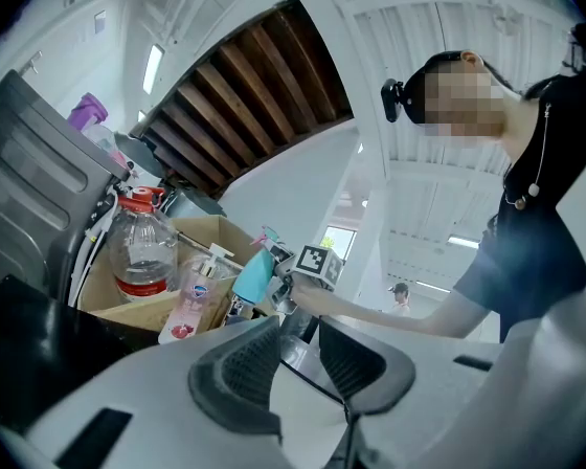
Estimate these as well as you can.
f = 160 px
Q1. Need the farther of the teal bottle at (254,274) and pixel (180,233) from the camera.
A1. Pixel (180,233) is further.

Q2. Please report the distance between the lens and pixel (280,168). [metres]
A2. The camera is 1.760 m from pixel (280,168).

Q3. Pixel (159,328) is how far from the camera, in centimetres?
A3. Roughly 26.5 cm from the viewpoint.

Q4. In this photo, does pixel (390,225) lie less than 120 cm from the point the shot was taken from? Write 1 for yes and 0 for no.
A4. 0

